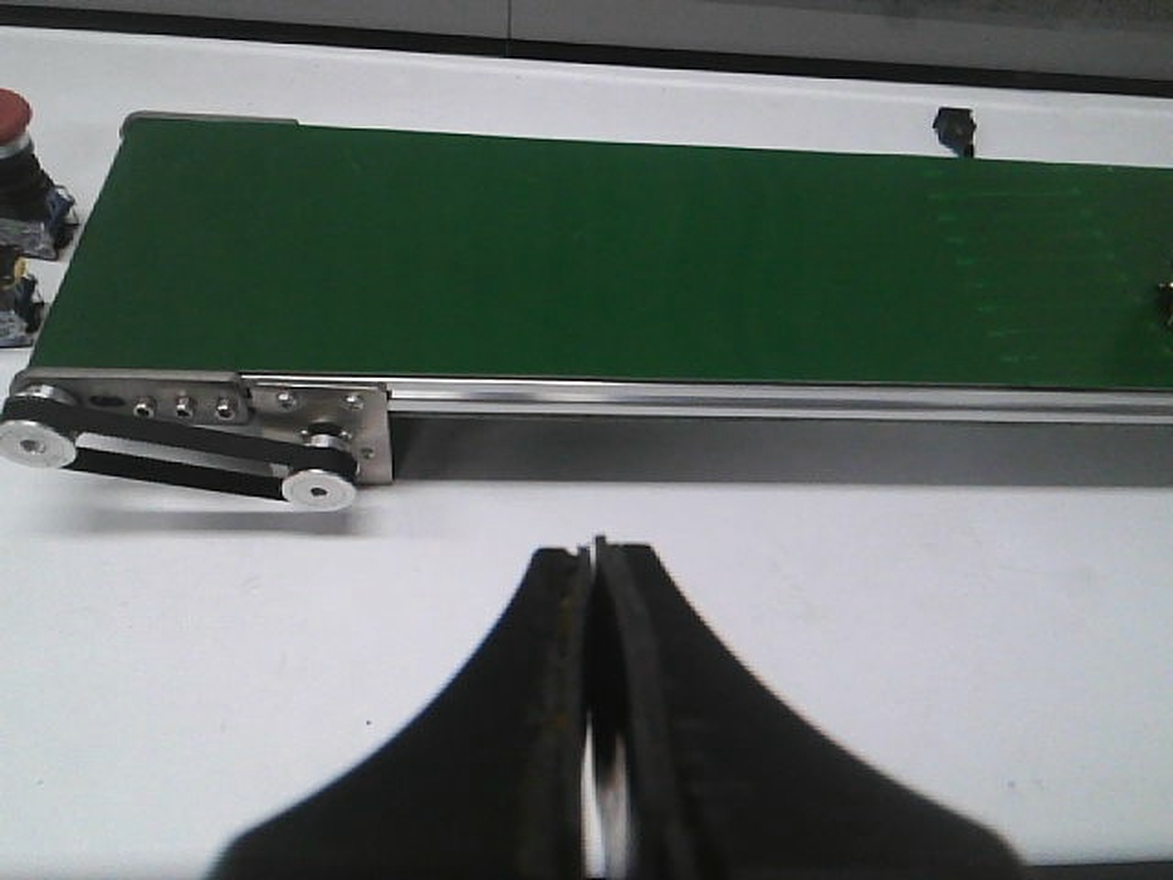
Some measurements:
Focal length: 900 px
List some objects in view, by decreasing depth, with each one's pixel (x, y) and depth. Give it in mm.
1. small black object: [953, 127]; 578 mm
2. black red cylindrical object: [26, 189]; 426 mm
3. green conveyor belt: [206, 246]; 372 mm
4. black plastic part: [65, 418]; 315 mm
5. small black object: [704, 774]; 66 mm
6. black plastic part: [728, 781]; 65 mm
7. black plastic part: [484, 783]; 65 mm

